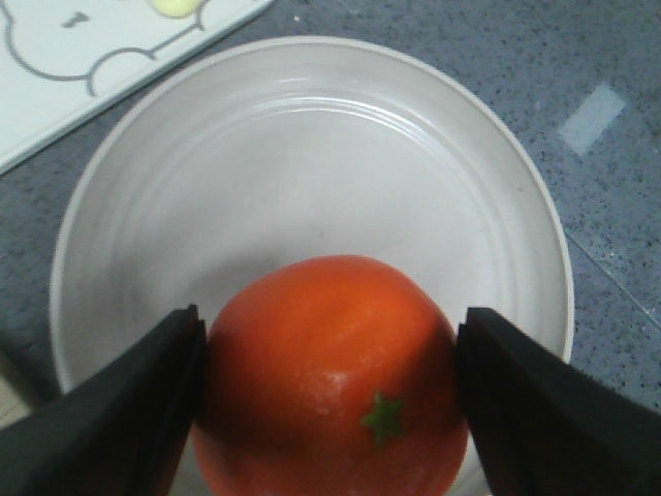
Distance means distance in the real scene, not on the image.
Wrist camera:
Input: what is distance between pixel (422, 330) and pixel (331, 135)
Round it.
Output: Approx. 5 in.
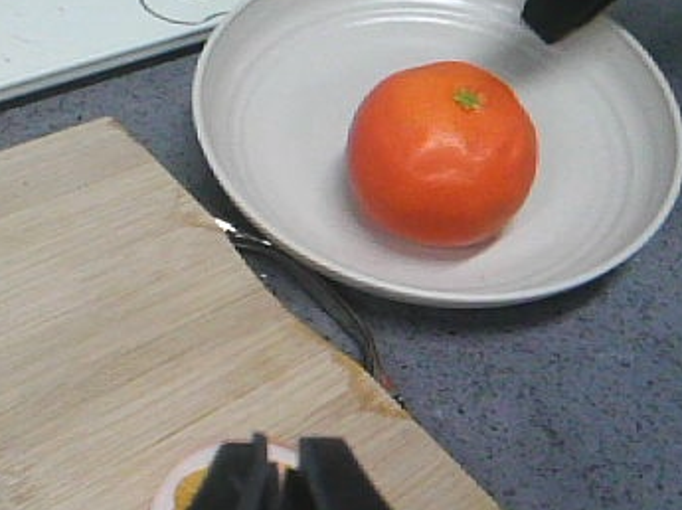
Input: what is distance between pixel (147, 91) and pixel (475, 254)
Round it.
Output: Approx. 7 in.
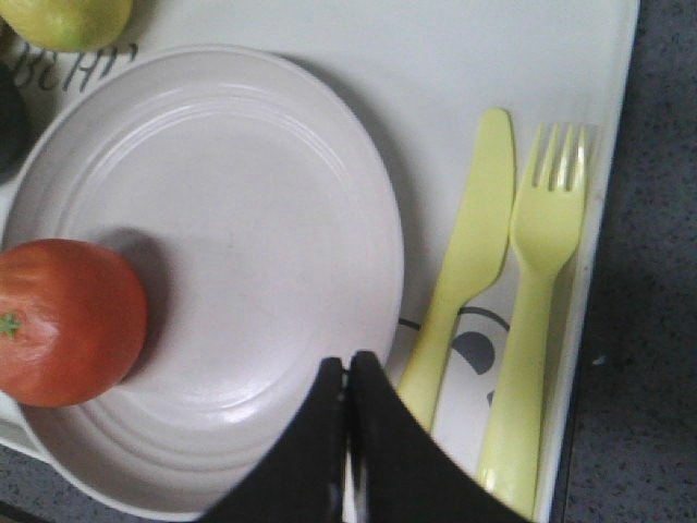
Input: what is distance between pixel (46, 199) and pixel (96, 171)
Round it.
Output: Approx. 1 in.
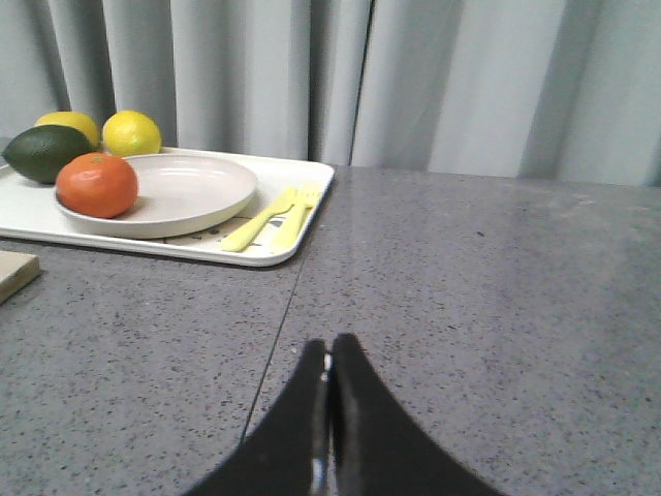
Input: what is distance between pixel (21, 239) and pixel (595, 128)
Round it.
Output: Approx. 27 in.
